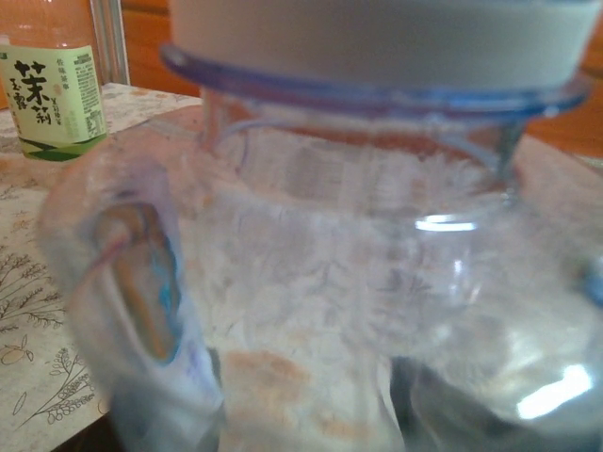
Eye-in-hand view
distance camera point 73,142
Its depth is about 30.1 cm.

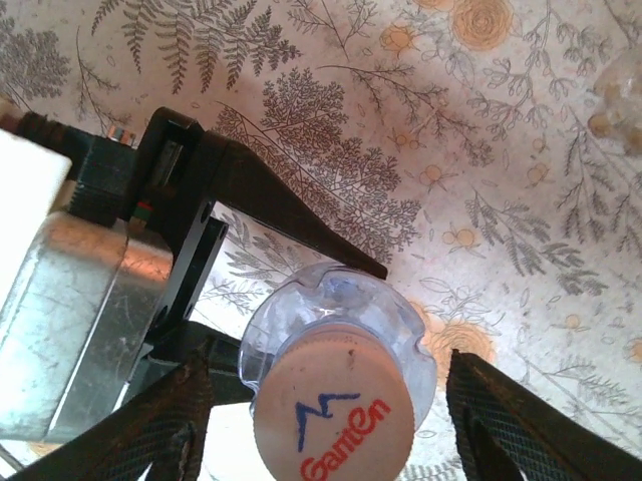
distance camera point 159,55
Its depth is about 26.5 cm.

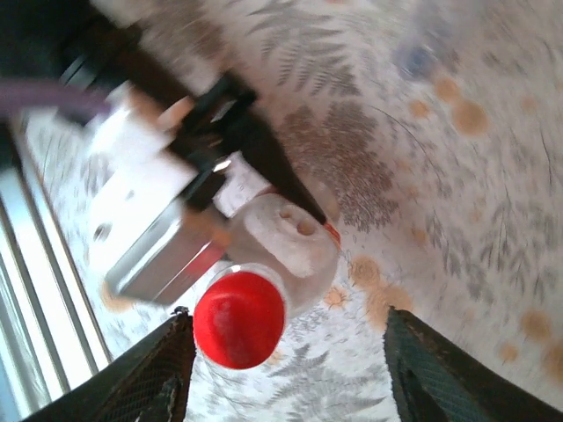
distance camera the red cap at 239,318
Its depth is about 10.8 cm.

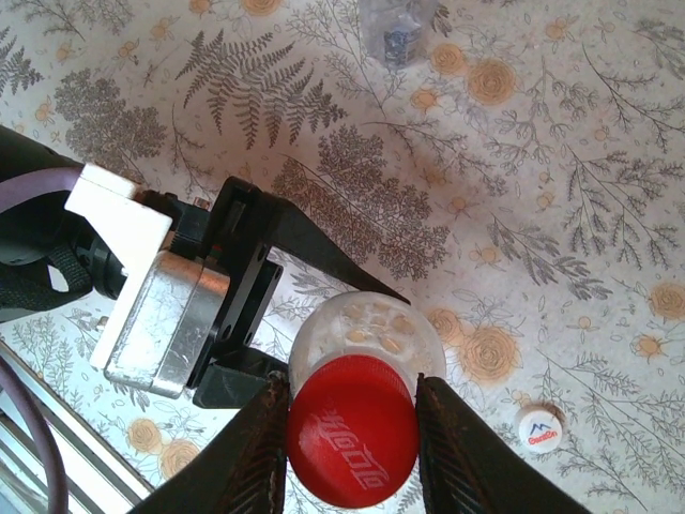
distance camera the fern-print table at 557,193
Its depth is about 32.9 cm.

